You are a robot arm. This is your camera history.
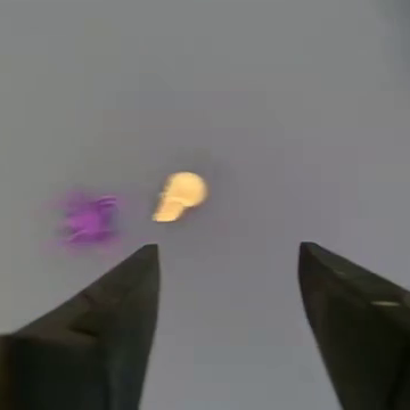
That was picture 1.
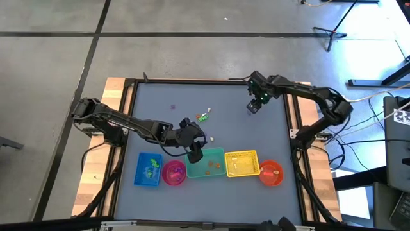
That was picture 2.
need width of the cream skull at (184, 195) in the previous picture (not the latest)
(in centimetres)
Around 1.7 cm.
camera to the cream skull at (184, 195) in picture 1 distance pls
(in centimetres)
Around 15.8 cm.
